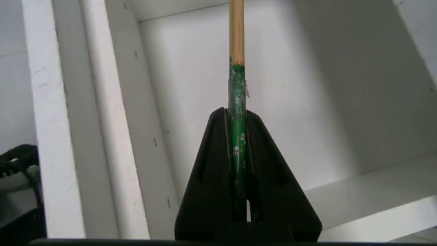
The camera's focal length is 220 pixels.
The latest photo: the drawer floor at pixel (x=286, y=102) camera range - 31 cm.
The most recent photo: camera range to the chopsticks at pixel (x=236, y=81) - 12 cm.
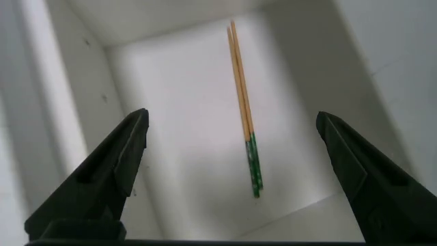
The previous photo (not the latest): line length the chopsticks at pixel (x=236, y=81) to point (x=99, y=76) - 10 cm.
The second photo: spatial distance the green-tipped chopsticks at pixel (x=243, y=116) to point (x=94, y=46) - 20 cm.
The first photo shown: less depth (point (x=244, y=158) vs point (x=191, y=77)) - Point (x=244, y=158).
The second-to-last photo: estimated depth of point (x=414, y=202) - 15 cm.
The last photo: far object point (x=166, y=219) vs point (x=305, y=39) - Point (x=305, y=39).
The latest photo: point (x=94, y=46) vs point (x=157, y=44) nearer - Point (x=94, y=46).
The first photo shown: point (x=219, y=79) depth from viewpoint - 31 cm.
